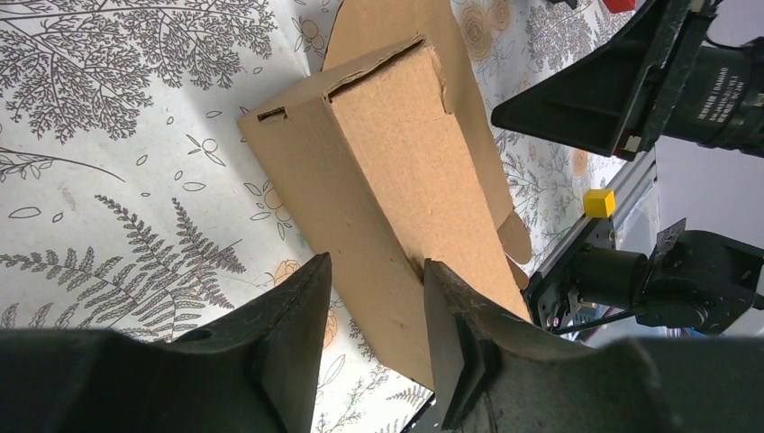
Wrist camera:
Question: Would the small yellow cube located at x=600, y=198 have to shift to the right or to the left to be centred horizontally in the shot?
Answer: Left

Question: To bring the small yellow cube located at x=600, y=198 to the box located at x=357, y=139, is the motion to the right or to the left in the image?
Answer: Left

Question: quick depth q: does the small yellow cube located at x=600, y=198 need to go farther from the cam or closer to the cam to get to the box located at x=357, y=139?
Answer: Closer

